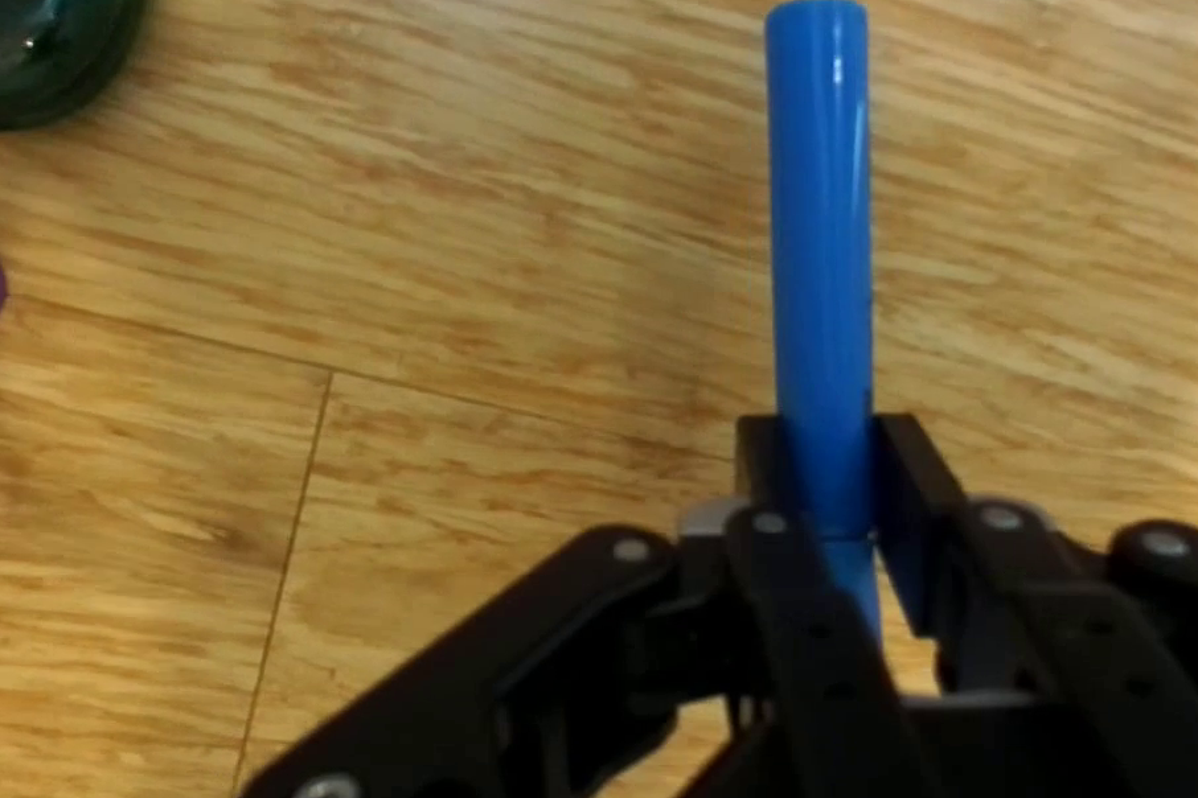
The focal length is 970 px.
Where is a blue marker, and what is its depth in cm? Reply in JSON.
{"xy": [820, 243], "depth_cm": 15.8}
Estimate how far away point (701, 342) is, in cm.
20.8
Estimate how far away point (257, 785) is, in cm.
8.5
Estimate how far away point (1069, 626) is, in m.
0.098
